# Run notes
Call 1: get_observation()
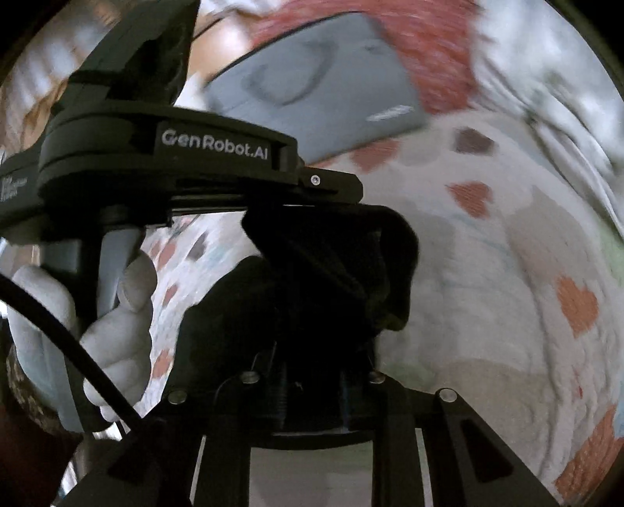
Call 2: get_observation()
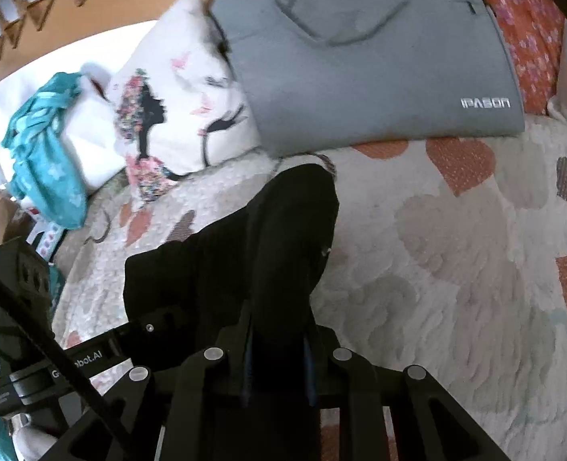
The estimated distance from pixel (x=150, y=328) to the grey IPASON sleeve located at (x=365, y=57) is 13.3 in.
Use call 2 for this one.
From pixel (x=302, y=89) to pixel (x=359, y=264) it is 8.8 in.
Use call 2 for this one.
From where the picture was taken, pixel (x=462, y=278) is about 6.2 in away.
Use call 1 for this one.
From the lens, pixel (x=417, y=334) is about 6.9 in away.
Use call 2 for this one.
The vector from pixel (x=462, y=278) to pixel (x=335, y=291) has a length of 4.3 in.
